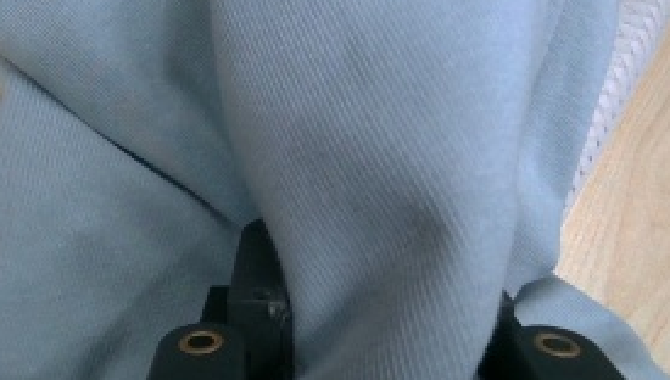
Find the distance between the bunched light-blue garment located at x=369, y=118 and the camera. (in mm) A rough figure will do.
75 millimetres
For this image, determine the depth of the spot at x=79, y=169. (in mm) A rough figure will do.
111 millimetres
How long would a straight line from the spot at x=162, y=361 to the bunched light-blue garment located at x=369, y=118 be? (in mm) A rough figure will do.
43 millimetres
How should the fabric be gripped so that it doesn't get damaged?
Pinch a fold gently and lift slowly.
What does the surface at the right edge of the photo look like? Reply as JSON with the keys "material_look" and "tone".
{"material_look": "wood grain", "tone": "light"}
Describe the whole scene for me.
A loosely folded piece of light blue fabric with a fine ribbed texture fills most of the view. Two black gripper fingers, each with a brass-coloured ring, reach in from the bottom with a fold of the fabric between them. A strip of whitish textured material and a pale wood-look surface show at the right.
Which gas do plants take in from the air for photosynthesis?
Carbon dioxide
